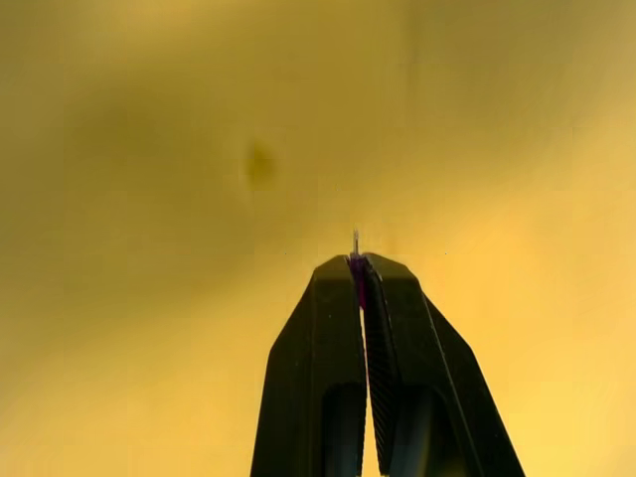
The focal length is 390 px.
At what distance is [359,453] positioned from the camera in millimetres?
62

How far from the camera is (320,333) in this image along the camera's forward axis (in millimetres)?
65

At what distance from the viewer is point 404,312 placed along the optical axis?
69mm

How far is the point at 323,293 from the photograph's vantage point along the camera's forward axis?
0.073 m

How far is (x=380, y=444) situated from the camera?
71mm

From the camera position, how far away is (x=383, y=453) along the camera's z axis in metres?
0.067

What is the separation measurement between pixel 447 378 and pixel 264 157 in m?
0.085

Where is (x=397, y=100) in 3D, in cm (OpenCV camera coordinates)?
(2.6, -4.2, 12.7)

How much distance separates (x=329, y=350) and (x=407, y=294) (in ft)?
0.063

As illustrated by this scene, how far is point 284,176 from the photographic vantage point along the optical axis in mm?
123

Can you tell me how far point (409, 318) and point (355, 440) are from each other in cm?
2.2

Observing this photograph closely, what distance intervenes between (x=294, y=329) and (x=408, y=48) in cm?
9.9

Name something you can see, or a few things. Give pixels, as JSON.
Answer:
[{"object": "small fuse", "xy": [356, 243]}]

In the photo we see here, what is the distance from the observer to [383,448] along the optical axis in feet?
0.218

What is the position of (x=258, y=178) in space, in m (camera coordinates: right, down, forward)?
(-0.018, -0.016, 0.122)
